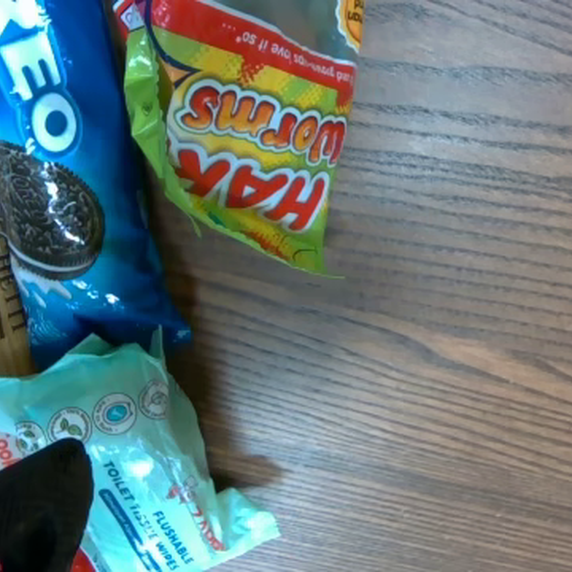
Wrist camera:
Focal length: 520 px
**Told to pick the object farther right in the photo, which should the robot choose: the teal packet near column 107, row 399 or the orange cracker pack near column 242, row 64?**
the orange cracker pack

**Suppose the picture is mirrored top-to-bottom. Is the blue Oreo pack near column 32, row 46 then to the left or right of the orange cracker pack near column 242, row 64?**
left

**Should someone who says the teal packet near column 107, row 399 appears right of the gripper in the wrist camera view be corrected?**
yes

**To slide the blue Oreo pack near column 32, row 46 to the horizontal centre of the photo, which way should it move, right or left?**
right

